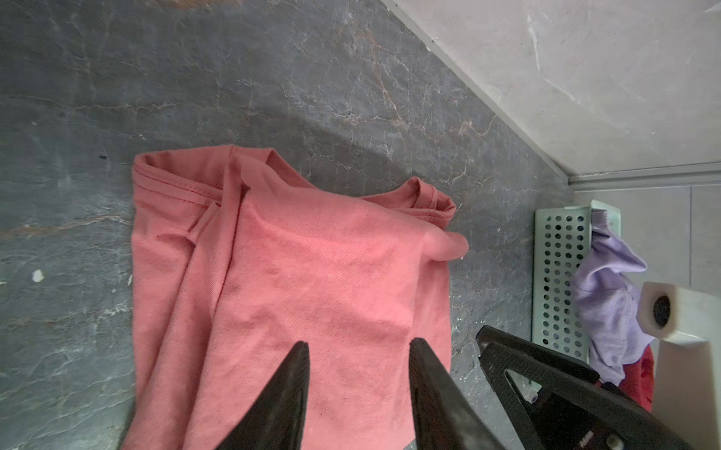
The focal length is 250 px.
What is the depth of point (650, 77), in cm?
32.1
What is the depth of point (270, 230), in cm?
14.9
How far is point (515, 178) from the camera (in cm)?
42.7
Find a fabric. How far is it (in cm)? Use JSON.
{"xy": [269, 263], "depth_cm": 15.1}
